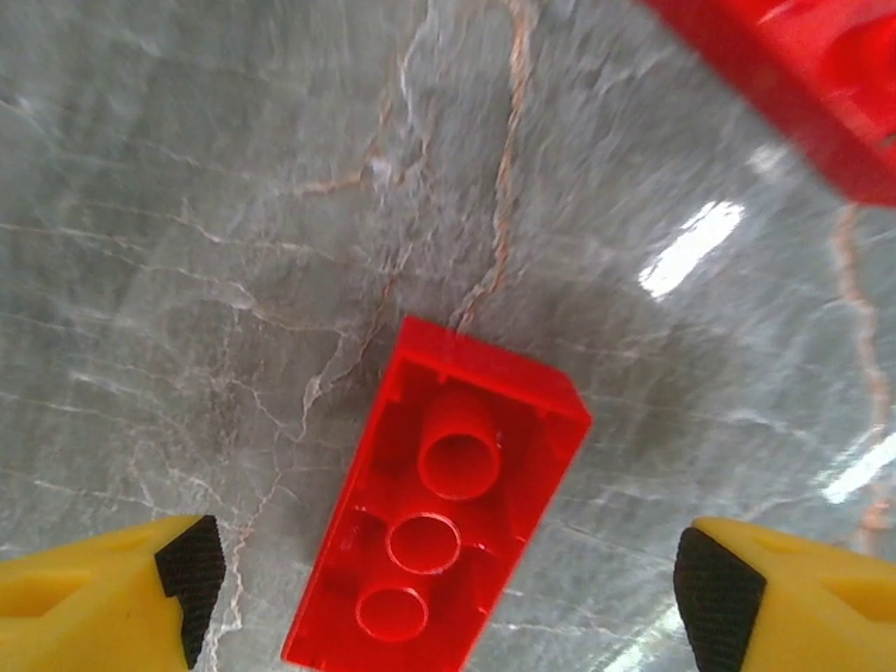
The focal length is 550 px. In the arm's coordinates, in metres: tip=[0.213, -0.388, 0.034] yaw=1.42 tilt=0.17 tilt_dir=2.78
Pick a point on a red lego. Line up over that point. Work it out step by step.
Red lego: pixel (441, 525)
Spot straight below the gripper: (448, 541)
Offset right in the picture ~ 0.000 m
Offset up in the picture ~ 0.003 m
Picture right, in the arm's axes = (cos(yaw), sin(yaw)) = (cos(1.42), sin(1.42)) = (0.150, 0.989)
Picture up, in the arm's axes = (-sin(yaw), cos(yaw)) = (-0.989, 0.150)
Move = offset right * picture right + offset up * picture up = 0.000 * (0.150, 0.989) + 0.003 * (-0.989, 0.150) = (-0.003, 0.000) m
New position = tip + move = (0.213, -0.388) + (-0.003, 0.000) = (0.210, -0.388) m
Length of the move = sqrt((-0.003)**2 + 0.000**2) = 0.003 m
Lined up already (within 0.02 m)? 0.003 < 0.02, so yes
